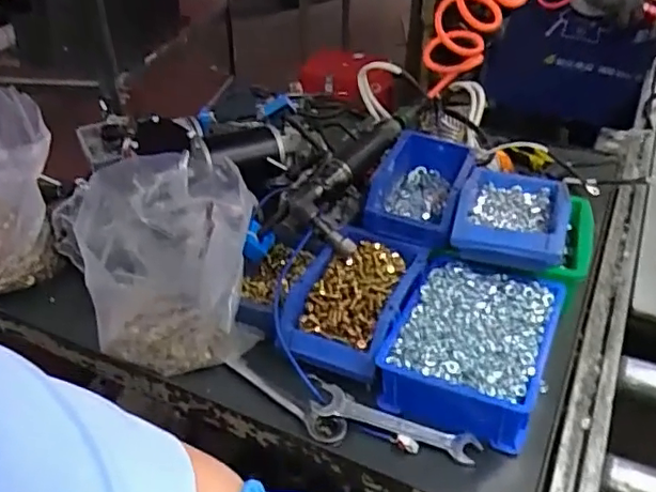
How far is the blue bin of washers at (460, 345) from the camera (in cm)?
63.0
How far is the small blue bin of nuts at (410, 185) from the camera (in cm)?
75.6
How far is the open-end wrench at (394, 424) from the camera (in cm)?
57.3
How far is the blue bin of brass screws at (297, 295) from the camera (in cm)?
67.3
